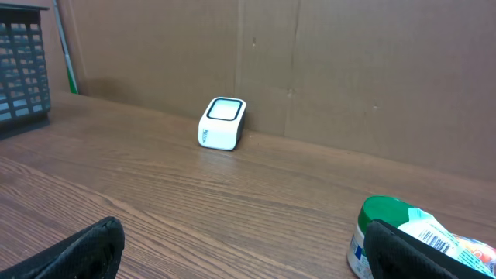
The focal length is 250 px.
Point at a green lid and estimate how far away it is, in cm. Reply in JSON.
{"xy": [383, 208], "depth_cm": 27.8}
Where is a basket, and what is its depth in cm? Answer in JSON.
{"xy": [25, 94], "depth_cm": 57.8}
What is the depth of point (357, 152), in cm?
60.0
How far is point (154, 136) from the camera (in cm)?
62.2
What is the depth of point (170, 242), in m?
0.328
